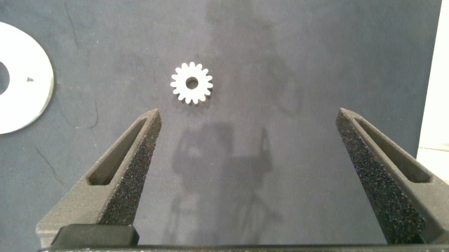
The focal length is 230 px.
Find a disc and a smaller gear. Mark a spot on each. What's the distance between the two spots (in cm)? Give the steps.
Disc: at (25, 97), depth: about 27.8 cm
Smaller gear: at (191, 84), depth: about 29.0 cm
Difference across the image: about 20.3 cm
Depth difference = 29.0 - 27.8 = 1.2 cm
Distance = sqrt(difference across the image^2 + depth difference^2) = sqrt(20.3^2 + 1.2^2) = 20.3 cm
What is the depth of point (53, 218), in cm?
6.5
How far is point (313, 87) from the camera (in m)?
0.320
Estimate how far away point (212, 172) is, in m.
0.310
